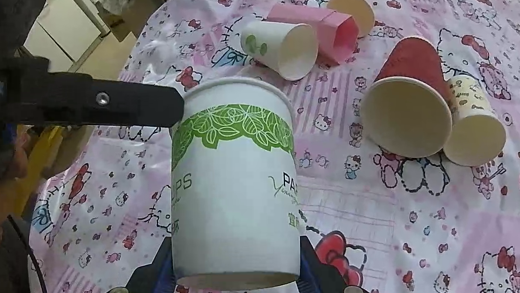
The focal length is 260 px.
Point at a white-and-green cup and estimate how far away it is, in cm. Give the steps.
Location: (233, 173)
Edges: (171, 185), (295, 182)
Apparent size = √((295 − 171)² + (185 − 182)²) = 124 px
Physical size ≈ 5.3 cm
Depth = focal length × physical size / apparent size = 260 × 5.3 / 124 = 11.1 cm
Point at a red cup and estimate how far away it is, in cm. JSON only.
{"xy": [407, 115], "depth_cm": 18.3}
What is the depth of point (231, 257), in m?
0.091
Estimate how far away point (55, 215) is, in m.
0.300
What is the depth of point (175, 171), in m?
0.115
